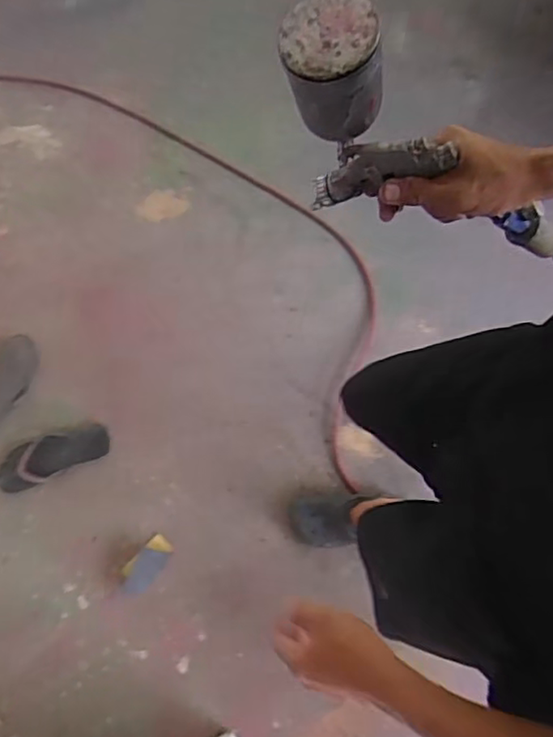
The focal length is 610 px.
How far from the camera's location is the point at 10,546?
1380 mm

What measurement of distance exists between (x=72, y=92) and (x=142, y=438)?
3.379 feet

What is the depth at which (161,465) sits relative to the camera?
57.30 inches

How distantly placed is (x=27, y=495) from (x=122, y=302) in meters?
0.515

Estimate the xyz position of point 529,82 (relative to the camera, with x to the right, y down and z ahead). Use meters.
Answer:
(0.744, -0.845, 1.811)

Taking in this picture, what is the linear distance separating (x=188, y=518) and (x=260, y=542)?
174mm

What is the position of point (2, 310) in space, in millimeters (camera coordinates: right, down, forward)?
(-692, -148, 1519)

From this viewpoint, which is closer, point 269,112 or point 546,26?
point 269,112

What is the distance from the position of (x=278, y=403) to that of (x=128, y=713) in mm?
749

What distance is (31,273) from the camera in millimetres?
1555

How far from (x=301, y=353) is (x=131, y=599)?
0.697m

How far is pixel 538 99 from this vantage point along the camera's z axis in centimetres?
183.5

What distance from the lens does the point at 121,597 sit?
1361 millimetres

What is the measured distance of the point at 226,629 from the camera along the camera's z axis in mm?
1384

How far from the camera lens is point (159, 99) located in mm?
1664

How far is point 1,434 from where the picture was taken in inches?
56.69

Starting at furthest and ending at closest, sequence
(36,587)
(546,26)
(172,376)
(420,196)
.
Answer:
(546,26), (172,376), (36,587), (420,196)

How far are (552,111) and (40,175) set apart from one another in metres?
1.512

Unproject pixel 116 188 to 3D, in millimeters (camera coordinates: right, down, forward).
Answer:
(-439, -494, 1652)

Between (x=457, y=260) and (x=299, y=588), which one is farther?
(x=457, y=260)

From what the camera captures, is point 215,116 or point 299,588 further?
point 215,116

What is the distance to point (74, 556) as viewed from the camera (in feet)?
4.528

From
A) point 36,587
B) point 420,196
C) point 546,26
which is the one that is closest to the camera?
point 420,196
